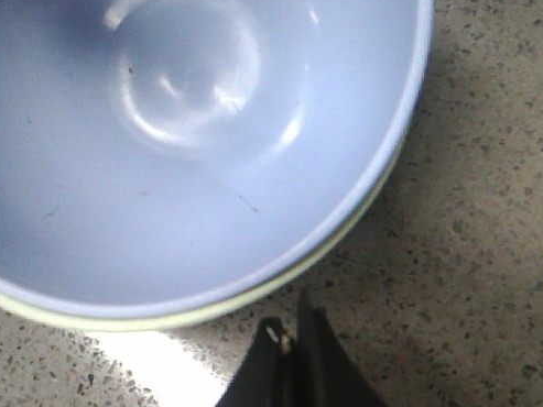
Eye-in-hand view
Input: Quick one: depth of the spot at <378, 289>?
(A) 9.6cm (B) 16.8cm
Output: B
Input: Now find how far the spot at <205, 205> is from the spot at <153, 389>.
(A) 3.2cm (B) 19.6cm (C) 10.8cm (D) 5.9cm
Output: D
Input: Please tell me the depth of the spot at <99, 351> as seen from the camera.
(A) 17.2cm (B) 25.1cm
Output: A
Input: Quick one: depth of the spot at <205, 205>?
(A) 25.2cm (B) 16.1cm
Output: B
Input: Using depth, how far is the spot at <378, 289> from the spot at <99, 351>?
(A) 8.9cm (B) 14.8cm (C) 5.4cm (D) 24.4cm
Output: A
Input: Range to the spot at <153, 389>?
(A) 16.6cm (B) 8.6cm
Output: A
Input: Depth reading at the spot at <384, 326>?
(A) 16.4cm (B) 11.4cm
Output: A
